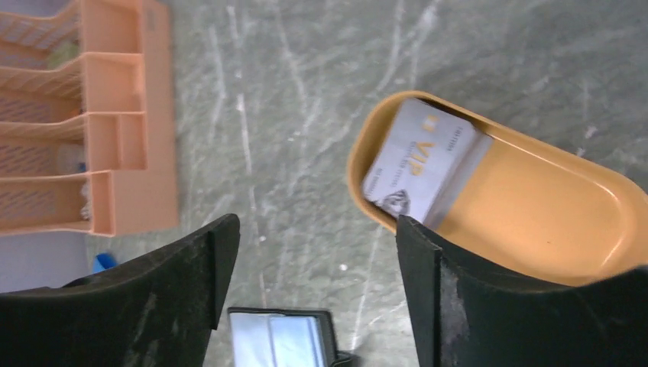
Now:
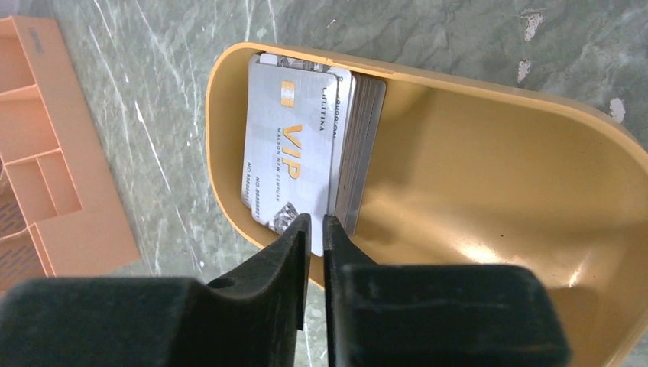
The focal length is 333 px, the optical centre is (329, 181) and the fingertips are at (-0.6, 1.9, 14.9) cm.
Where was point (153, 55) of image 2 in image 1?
[281, 66]
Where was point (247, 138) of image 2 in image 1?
[384, 143]
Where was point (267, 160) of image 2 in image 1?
[394, 159]
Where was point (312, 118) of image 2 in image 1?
[443, 141]
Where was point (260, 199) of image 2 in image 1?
[376, 183]
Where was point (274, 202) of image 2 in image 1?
[388, 187]
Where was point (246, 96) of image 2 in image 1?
[393, 118]
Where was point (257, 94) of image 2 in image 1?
[404, 118]
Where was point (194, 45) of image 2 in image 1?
[330, 71]
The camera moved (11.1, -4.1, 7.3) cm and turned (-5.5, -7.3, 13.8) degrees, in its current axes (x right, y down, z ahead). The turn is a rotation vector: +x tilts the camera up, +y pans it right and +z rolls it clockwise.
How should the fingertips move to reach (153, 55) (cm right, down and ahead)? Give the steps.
In image 1: (281, 66)
Lens distortion: small
Corrected for the turn = (281, 66) rotated by (5.5, 7.3, -13.8) degrees = (292, 42)
Shift in x = 292 - 153 = 139 px
Pixels from centre = 292 - 329 = -37 px
Depth = (focal length * move right - pixels from centre * move ahead) / shift = (333 * 11.1 - (-37) * 7.3) / 139 = (3696.3 - (-270.1)) / 139 = 3966.4 / 139 = 28.5 cm
Right of the camera: about -15.2 cm
Down from the camera: about -11.0 cm
From the fingertips = (right, down, depth) - fingertips = (-15.2, -11.0, 28.5) - (-0.6, 1.9, 14.9) = (-14.6, -12.9, 13.6) cm
Between the fingers? no
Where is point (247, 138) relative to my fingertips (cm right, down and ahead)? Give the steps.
In image 1: (384, 143)
Lens distortion: small
Corrected for the turn = (384, 143) rotated by (5.5, 7.3, -13.8) degrees = (415, 91)
Shift in x = 415 - 247 = 168 px
Pixels from centre = 415 - 329 = 86 px
Depth = (focal length * move right - pixels from centre * move ahead) / shift = (333 * 11.1 - 86 * 7.3) / 168 = (3696.3 - 627.8) / 168 = 3068.5 / 168 = 18.3 cm
Right of the camera = (x - centre x) * depth / focal length = (247 - 329) * 18.3 / 333 = -4.5 cm
Down from the camera = (y - centre y) * depth / focal length = (138 - 181) * 18.3 / 333 = -2.4 cm
From the fingertips = (right, down, depth) - fingertips = (-4.5, -2.4, 18.3) - (-0.6, 1.9, 14.9) = (-3.9, -4.3, 3.4) cm
Between the fingers? no
